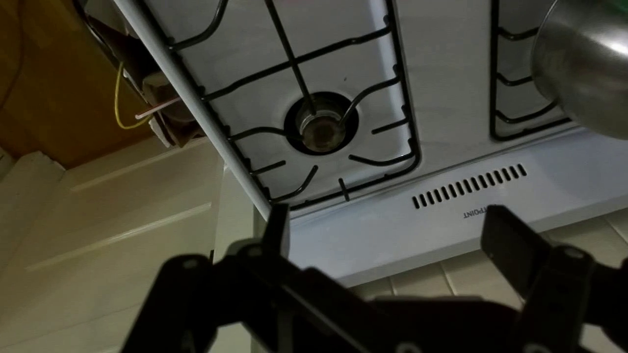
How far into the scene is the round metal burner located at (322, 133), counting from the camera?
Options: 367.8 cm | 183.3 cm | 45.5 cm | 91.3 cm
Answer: 45.5 cm
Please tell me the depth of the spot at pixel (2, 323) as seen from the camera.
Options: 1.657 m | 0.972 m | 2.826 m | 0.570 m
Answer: 0.972 m
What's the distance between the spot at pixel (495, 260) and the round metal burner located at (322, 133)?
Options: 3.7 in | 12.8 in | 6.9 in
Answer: 12.8 in
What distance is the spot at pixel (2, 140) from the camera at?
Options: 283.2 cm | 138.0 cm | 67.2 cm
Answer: 138.0 cm
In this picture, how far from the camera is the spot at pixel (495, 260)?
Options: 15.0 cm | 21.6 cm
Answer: 15.0 cm
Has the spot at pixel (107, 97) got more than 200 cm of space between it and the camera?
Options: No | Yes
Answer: No
